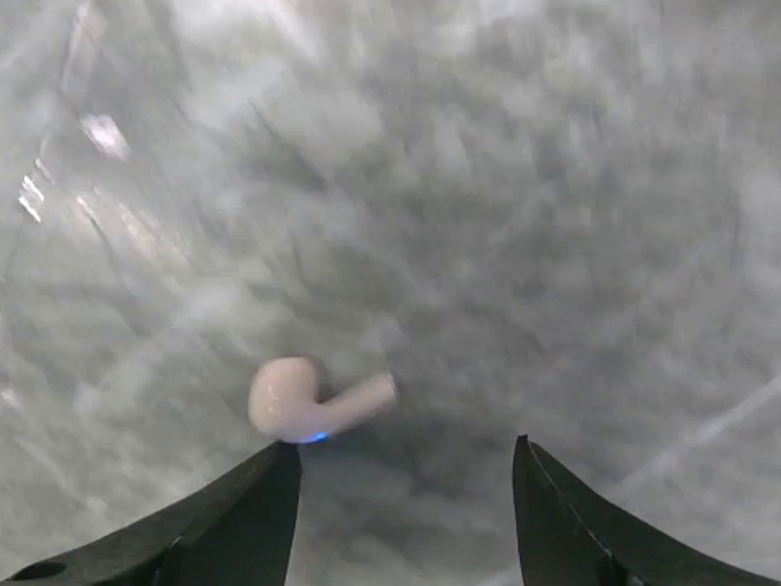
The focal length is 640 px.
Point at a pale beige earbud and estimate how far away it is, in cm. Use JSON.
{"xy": [309, 400], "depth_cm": 14.6}
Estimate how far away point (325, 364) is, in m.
0.145
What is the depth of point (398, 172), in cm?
13.0
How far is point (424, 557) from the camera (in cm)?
16.9
